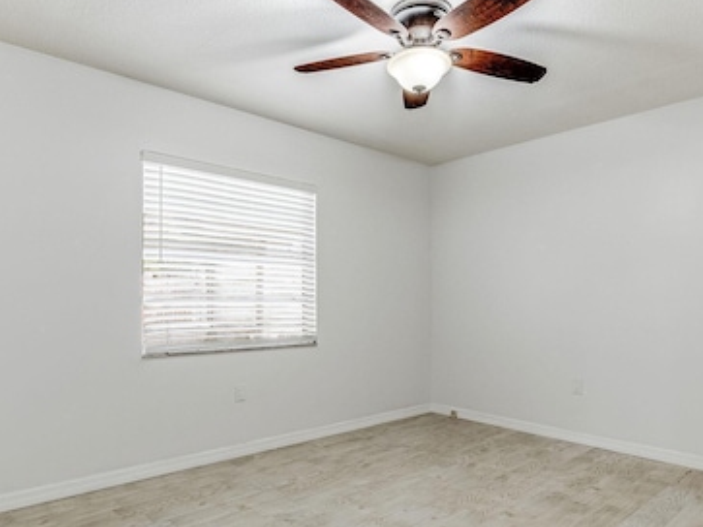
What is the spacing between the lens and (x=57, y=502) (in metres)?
2.89

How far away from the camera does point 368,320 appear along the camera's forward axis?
466 cm

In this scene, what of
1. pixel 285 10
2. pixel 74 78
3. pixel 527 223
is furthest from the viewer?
pixel 527 223

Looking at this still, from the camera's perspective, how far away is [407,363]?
4.96 meters

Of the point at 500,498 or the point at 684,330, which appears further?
the point at 684,330

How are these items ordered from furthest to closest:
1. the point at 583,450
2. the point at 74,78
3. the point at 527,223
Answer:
the point at 527,223, the point at 583,450, the point at 74,78

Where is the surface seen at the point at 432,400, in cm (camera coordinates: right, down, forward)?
(82, 137, 515)

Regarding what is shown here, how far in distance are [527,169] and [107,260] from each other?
10.9ft

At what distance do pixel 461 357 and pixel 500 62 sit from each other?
10.1ft

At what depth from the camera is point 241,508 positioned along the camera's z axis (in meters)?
2.78

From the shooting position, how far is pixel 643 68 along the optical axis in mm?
3079

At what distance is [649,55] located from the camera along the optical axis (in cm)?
290

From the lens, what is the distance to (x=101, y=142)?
3261mm

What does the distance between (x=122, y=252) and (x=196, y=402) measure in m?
1.09

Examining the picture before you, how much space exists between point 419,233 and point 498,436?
2.03 m

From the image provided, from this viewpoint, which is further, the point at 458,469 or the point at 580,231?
the point at 580,231

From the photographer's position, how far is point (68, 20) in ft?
8.82

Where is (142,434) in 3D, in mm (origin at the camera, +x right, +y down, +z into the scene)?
(-1308, 1083, 3304)

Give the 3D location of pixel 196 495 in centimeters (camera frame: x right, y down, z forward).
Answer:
(-88, 133, 298)

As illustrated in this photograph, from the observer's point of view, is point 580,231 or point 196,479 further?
point 580,231

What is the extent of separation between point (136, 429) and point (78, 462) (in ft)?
1.16

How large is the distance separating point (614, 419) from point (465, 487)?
1.48 m

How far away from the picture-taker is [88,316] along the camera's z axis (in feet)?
10.3
